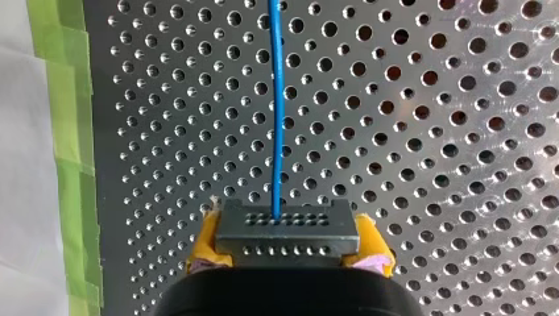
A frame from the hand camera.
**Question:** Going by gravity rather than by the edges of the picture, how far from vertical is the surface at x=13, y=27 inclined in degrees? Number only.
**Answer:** 89

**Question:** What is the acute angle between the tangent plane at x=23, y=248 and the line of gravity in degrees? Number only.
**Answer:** 85

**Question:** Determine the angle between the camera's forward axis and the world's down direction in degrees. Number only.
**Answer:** 27

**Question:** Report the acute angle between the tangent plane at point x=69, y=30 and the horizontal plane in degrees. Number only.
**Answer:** 0

